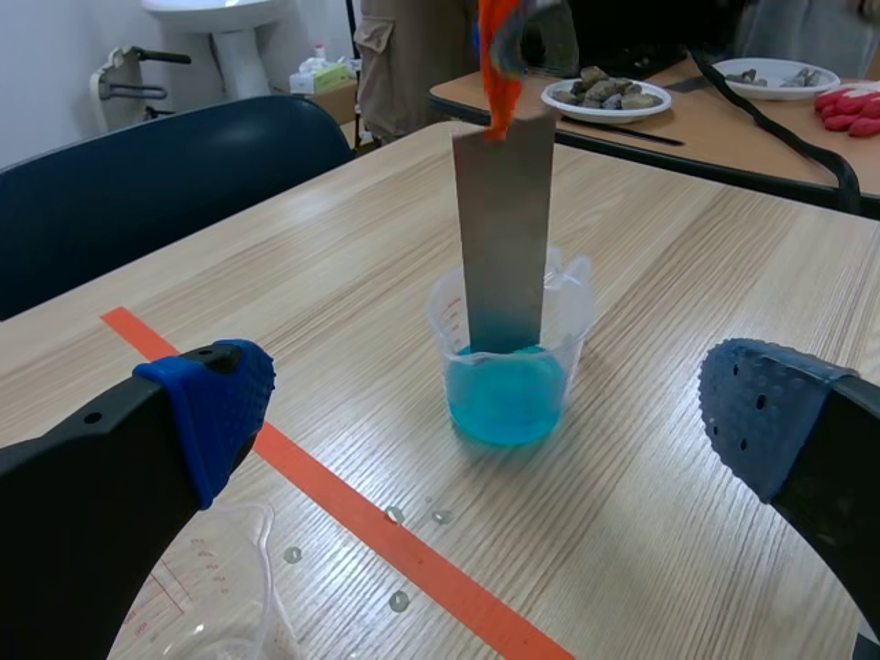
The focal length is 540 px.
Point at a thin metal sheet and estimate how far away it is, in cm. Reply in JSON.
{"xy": [502, 178], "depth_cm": 21.9}
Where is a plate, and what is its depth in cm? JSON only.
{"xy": [575, 113], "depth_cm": 73.4}
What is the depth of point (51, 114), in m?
2.009
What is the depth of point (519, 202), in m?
0.228
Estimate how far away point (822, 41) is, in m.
0.892
